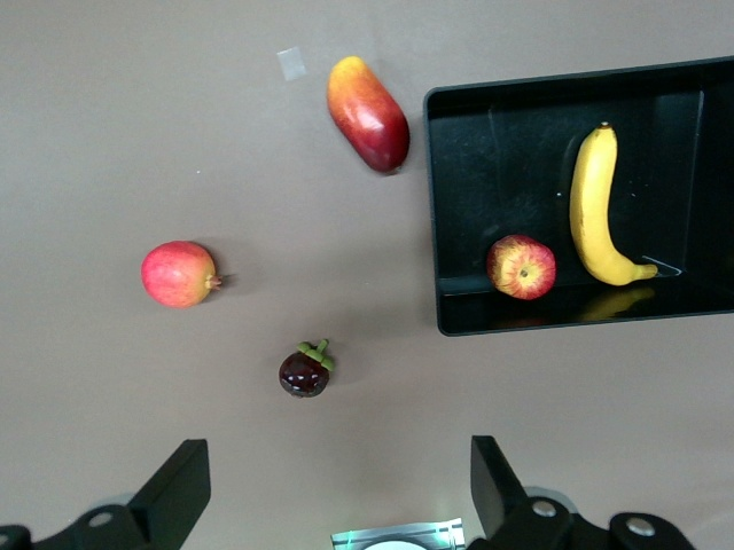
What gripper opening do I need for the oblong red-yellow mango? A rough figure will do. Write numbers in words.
Six centimetres.
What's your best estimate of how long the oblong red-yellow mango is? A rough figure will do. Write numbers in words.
Twelve centimetres.
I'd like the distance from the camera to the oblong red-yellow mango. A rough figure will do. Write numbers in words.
Forty-four centimetres.
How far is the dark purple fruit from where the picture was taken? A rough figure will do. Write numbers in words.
Fifty-three centimetres.
